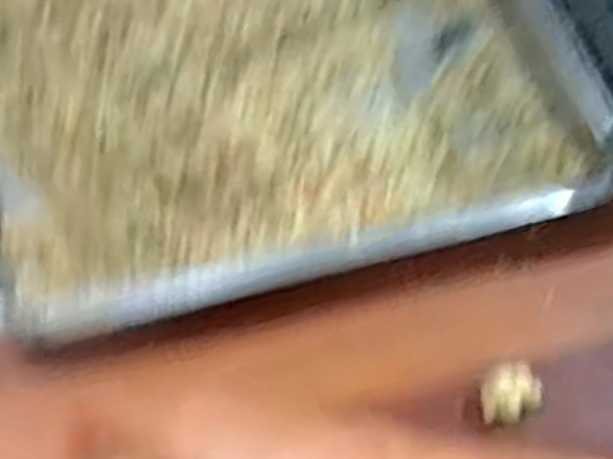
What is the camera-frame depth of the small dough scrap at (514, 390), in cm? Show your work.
Edge pixels: (511, 362), (511, 426)
Actual size across the view ≈ 3.6 cm
Size in the image = 426 − 362 = 64 px
Focal length ≈ 850 px
Distance = focal length × actual size / size in the image = 850 × 3.6 / 64 = 47.8 cm
